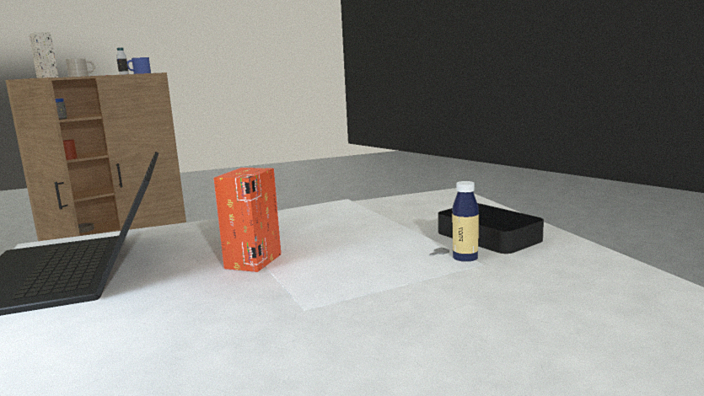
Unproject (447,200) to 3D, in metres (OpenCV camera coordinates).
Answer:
(0.243, 0.008, 1.328)

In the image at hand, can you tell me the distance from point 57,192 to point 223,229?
5.337ft

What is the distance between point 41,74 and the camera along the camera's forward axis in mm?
2377

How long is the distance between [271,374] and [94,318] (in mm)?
333

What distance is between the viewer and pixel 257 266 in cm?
91.6

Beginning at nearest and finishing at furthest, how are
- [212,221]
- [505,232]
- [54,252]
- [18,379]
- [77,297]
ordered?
[18,379], [77,297], [505,232], [54,252], [212,221]

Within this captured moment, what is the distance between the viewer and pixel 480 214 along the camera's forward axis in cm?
113.4

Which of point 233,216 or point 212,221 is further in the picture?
point 212,221

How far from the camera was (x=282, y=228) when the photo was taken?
45.74 inches

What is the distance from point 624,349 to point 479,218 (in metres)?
0.53

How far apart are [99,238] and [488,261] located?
813 millimetres

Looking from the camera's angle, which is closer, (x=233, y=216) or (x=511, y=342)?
(x=511, y=342)

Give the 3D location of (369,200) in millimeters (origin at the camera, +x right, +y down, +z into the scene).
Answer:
(47, 6, 1376)

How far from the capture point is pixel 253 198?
0.89 metres

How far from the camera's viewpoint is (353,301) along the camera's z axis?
79.0 centimetres

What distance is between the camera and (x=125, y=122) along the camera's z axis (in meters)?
2.59

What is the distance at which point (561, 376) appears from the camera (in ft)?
1.90
